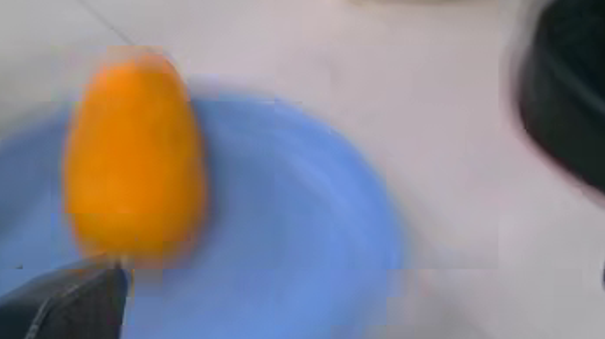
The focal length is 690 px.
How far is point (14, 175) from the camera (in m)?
0.304
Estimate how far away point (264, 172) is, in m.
0.314
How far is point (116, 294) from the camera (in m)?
0.097
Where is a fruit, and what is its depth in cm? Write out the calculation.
Pixel: (137, 189)
Edge pixels: (65, 159), (203, 159)
Span in the image = 203 - 65 = 138 px
Physical span ~ 5.5 cm
Distance from the camera = focal length * physical span / span in the image = 690 * 5.5 / 138 = 27.5 cm
